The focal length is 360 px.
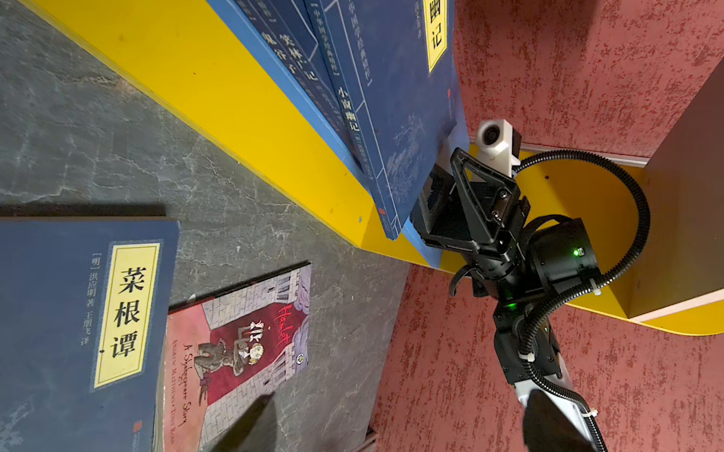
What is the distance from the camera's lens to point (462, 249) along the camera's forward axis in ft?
1.101

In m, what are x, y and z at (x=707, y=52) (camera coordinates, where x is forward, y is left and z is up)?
(0.467, -0.512, 0.240)

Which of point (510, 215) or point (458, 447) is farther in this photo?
point (458, 447)

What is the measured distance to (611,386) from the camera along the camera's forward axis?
728 mm

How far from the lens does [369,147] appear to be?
0.211 meters

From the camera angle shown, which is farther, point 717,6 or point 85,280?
point 717,6

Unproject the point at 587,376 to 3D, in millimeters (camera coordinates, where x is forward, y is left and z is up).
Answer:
(748, -492, -304)

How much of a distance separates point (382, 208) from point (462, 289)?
0.703 metres

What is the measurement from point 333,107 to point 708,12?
565 millimetres

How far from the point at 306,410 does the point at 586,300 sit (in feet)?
1.380

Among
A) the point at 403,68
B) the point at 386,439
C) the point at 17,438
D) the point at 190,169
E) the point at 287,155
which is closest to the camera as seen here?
the point at 403,68

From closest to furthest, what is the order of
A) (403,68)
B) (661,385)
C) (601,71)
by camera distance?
(403,68) < (601,71) < (661,385)

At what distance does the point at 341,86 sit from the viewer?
0.175 metres

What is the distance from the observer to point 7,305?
219 millimetres

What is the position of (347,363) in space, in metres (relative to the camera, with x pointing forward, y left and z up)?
(0.663, 0.020, -0.227)

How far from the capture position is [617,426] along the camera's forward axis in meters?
0.708

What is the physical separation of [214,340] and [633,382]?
81.6cm

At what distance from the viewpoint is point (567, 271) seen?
342 millimetres

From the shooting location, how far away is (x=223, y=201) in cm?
34.5

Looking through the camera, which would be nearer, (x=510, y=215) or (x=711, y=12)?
(x=510, y=215)

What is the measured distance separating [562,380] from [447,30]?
32.9cm

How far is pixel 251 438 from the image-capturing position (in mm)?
83

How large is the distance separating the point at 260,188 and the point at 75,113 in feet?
0.545
